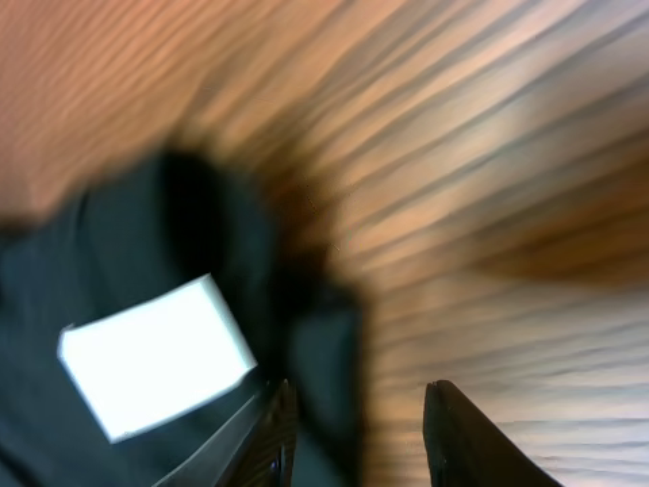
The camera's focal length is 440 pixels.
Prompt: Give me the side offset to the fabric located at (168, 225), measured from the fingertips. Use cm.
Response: Measured left/right from the fingertips, the fabric located at (168, 225) sits 7.1 cm left.

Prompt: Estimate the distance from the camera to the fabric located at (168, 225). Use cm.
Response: The fabric located at (168, 225) is at a depth of 16.3 cm.

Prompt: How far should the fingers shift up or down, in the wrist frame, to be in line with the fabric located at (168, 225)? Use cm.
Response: In gripper coordinates, the vertical delta from the gripper's pointing axis to the fabric located at (168, 225) is 0.9 cm up.

